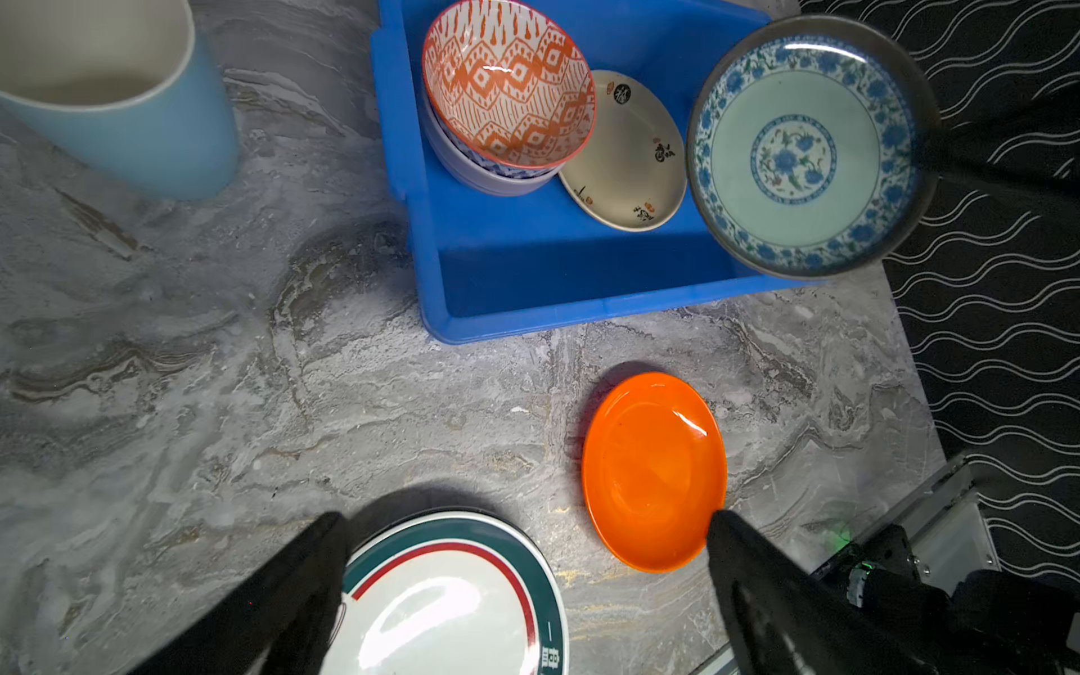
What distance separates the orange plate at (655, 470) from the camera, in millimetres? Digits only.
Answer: 339
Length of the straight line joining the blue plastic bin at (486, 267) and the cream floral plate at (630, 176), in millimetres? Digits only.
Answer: 179
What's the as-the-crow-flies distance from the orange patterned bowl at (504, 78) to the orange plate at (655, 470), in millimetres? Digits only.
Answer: 330
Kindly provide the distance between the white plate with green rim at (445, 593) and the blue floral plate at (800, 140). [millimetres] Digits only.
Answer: 364
